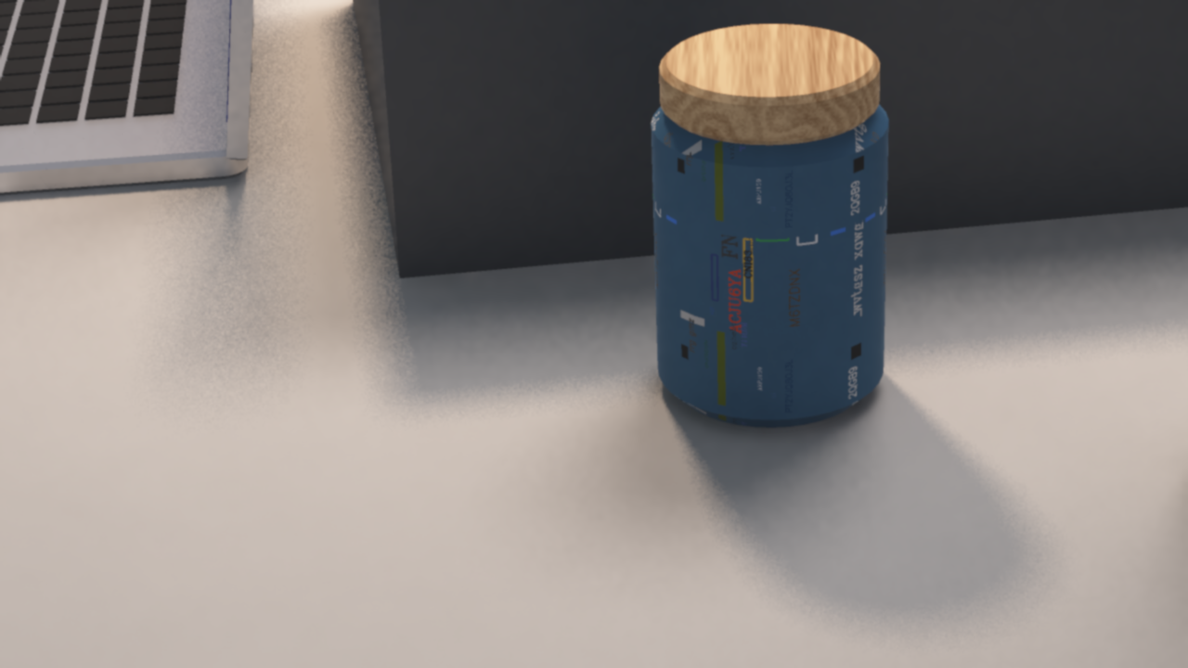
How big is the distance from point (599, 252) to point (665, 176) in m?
0.138

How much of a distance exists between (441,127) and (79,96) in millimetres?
222

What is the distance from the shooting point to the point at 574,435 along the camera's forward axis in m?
0.782

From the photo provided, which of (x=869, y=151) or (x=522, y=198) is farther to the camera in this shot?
(x=522, y=198)

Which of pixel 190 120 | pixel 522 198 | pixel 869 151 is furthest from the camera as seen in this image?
pixel 190 120

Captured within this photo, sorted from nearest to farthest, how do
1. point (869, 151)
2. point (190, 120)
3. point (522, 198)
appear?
point (869, 151) < point (522, 198) < point (190, 120)

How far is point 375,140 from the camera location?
1.004 m

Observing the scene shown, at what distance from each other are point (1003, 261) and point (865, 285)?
0.431 ft

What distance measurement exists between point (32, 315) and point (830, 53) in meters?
0.296

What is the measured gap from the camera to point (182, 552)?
728mm

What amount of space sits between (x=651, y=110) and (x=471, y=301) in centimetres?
9.1

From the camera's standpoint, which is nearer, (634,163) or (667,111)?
(667,111)

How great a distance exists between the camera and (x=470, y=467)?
767 mm

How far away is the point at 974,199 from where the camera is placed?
0.906m

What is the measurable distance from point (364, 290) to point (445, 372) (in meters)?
0.071

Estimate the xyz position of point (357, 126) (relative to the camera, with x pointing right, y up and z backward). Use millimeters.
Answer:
(-95, 83, -1018)

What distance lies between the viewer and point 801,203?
74.3 centimetres

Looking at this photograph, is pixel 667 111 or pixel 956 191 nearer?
pixel 667 111

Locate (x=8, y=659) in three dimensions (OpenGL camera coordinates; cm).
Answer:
(-15.7, -8.8, -68.2)

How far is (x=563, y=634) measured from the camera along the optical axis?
0.683m

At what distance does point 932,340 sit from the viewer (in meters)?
0.831

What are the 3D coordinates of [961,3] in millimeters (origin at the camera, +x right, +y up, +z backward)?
(126, 114, -872)

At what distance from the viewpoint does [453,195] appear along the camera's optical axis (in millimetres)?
877
